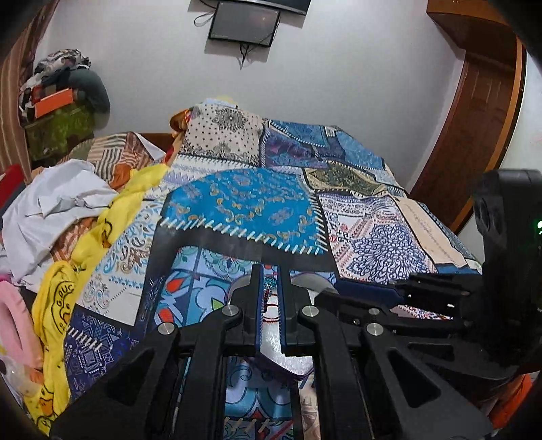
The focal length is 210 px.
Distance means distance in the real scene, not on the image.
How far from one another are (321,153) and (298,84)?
875 millimetres

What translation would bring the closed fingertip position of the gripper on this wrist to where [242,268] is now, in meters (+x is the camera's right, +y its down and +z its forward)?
(-0.030, 0.019, 0.085)

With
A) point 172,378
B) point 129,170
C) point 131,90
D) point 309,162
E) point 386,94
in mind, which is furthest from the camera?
point 386,94

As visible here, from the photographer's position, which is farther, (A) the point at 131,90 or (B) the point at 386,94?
(B) the point at 386,94

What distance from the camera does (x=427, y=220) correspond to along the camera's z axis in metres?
0.40

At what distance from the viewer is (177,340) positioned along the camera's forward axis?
0.06 meters

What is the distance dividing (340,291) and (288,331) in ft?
0.32

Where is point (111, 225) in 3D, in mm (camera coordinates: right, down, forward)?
(-263, 12, 269)

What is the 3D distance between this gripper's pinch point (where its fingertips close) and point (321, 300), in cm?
4.3

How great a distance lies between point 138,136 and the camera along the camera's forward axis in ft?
2.32

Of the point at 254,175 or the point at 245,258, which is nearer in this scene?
the point at 245,258

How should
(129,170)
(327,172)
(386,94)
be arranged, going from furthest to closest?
1. (386,94)
2. (129,170)
3. (327,172)

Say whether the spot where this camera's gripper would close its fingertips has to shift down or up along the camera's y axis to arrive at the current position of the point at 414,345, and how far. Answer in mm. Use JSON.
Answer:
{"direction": "down", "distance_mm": 25}

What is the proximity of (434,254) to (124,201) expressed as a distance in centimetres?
52.5

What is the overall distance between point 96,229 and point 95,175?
1.293ft

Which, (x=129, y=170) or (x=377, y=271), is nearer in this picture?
(x=377, y=271)

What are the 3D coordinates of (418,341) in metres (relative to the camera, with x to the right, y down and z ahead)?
(0.069, 0.058, 0.067)

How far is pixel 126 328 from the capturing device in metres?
0.15

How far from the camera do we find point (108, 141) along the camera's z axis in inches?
26.22

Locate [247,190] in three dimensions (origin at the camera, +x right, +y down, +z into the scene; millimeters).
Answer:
(-37, -43, 319)

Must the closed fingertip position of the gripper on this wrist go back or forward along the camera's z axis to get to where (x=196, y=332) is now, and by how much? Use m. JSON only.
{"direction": "back", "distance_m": 0.062}

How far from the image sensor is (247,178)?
34.6 cm

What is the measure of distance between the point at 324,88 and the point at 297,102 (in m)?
0.23

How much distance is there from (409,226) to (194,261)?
0.33 m

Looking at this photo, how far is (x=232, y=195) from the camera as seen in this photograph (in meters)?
0.28

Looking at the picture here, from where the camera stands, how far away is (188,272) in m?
0.19

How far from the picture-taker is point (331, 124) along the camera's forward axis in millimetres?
1470
